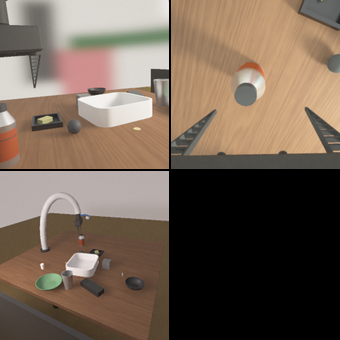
Operator: Depth of the bottle at <248, 83> from the viewer?
A: 0.165 m
B: 0.236 m
Robot: A: 0.165 m
Operator: i need the depth for the ball at <337, 63>
A: 0.223 m
B: 0.346 m
Robot: A: 0.223 m
Operator: Is the camera more than 0.5 m away from pixel <212, 17>?
A: No
B: Yes
Robot: A: No
Operator: what is distance between the ball at <337, 63> and the bottle at <248, 83>
A: 0.185 m
B: 0.075 m
C: 0.118 m
Robot: A: 0.185 m
Operator: what is distance of pixel <316, 21> to the camera
A: 0.231 m
B: 0.120 m
Robot: A: 0.231 m
Operator: I need the actual distance from pixel <240, 19> to pixel <321, 26>, not the on-screen one.
A: 0.164 m
B: 0.253 m
Robot: A: 0.164 m
